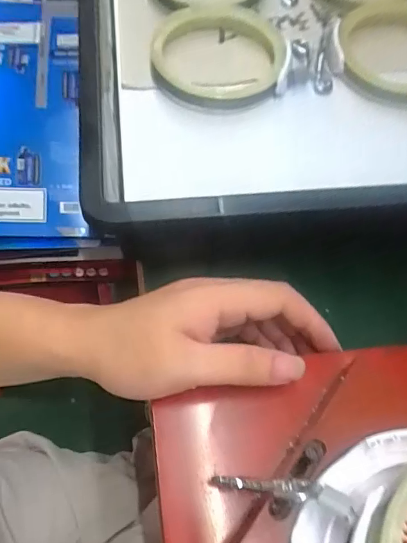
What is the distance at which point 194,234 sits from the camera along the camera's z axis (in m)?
0.30

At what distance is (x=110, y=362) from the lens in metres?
0.24

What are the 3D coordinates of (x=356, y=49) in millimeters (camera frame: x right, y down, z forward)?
(145, -206, 470)

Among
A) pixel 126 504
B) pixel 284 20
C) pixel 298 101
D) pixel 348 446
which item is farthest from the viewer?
pixel 284 20

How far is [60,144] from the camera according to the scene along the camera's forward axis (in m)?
0.53

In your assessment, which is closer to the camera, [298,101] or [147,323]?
[147,323]

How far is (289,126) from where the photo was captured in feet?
1.46

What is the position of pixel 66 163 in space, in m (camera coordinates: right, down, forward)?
(-0.157, -0.117, 0.517)

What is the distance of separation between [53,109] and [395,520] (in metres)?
0.56

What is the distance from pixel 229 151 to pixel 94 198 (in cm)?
20.8

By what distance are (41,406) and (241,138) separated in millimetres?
863

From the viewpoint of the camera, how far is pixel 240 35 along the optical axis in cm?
48.0

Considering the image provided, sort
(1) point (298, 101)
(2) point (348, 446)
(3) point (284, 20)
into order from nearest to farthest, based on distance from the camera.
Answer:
(2) point (348, 446) → (1) point (298, 101) → (3) point (284, 20)

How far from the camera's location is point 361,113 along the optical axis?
44.9 cm

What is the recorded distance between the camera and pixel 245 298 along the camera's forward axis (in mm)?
253

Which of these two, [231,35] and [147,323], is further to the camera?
[231,35]

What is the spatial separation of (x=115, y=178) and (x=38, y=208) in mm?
188

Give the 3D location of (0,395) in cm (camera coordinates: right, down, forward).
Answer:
(-49.7, 30.3, 100.9)

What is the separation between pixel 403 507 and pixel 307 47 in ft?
1.38

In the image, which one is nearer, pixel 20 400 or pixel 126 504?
pixel 126 504

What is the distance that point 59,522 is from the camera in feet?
1.24

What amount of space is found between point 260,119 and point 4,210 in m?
0.28

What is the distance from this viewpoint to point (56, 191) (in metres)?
0.51
